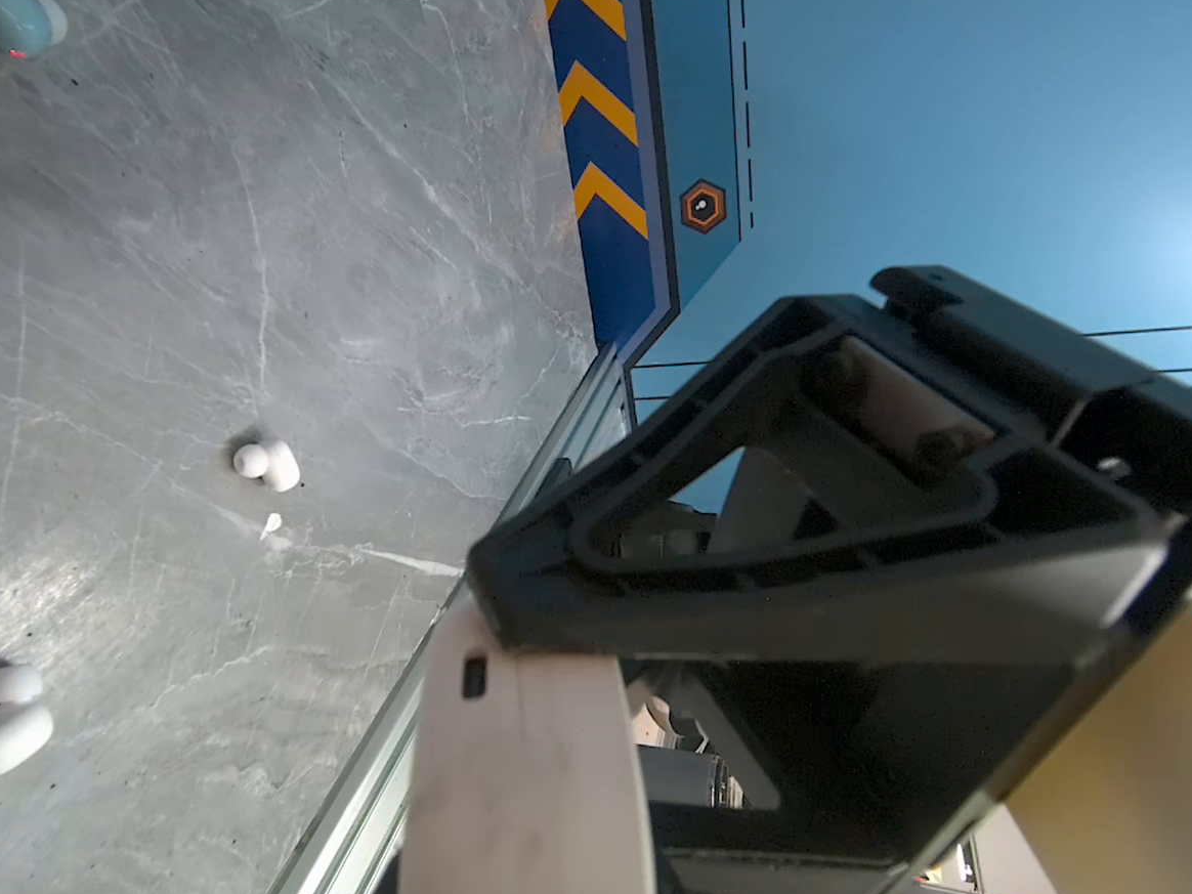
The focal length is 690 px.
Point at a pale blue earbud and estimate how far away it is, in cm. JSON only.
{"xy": [11, 8], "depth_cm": 18.2}
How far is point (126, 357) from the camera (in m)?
0.227
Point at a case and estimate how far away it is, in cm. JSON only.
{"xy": [525, 847], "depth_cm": 6.8}
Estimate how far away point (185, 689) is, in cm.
25.1
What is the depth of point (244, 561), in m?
0.275
